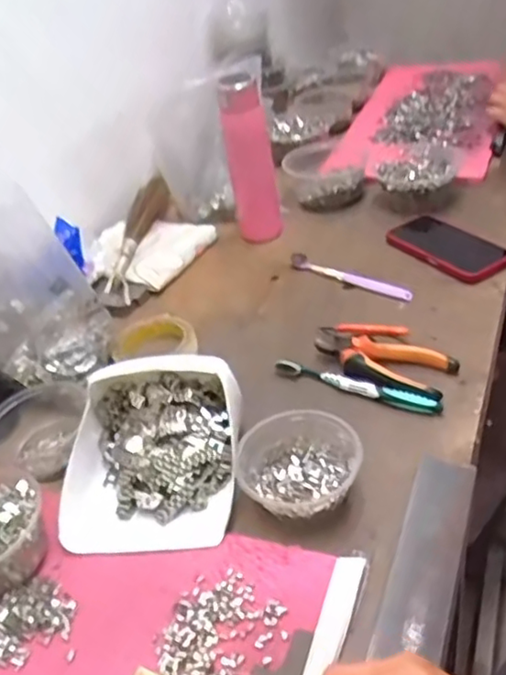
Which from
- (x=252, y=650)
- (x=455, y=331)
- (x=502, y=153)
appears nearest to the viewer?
(x=252, y=650)

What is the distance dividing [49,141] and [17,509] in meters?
0.702

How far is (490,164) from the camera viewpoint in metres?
1.016

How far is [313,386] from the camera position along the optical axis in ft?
2.179

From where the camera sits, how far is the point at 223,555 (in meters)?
0.505

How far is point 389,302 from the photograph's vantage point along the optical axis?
2.522 ft

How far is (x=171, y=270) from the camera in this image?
88.8 cm

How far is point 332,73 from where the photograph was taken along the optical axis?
1430mm

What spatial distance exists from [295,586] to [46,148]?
2.725 feet

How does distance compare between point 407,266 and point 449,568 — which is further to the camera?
point 407,266

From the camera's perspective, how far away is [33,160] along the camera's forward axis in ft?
3.419

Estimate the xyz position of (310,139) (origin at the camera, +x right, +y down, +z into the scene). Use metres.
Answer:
(0.099, -0.338, 1.103)

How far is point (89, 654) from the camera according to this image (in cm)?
45.8

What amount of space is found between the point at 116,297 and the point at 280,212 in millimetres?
298

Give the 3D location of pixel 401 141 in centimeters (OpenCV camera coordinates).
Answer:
(25.7, -33.6, 110.0)

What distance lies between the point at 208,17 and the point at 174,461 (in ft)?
3.267

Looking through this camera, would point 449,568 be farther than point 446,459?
No

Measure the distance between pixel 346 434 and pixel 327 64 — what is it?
3.594 feet

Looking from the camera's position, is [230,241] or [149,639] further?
[230,241]

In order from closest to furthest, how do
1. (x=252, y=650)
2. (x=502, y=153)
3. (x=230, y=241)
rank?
(x=252, y=650) < (x=230, y=241) < (x=502, y=153)

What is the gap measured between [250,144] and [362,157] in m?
0.235

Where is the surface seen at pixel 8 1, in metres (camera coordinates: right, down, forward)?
(-0.339, -0.467, 0.930)

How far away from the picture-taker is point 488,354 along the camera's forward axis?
677mm
